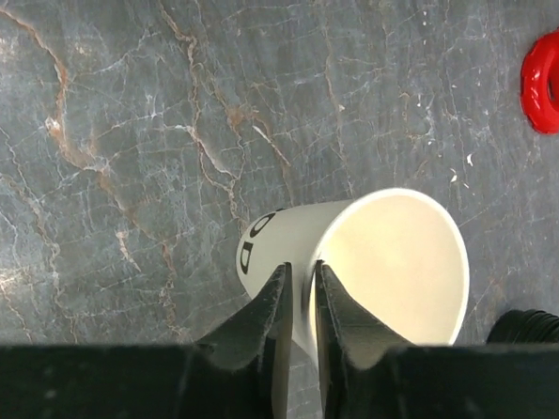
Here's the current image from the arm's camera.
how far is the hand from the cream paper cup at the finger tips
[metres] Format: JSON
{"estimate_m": 0.068}
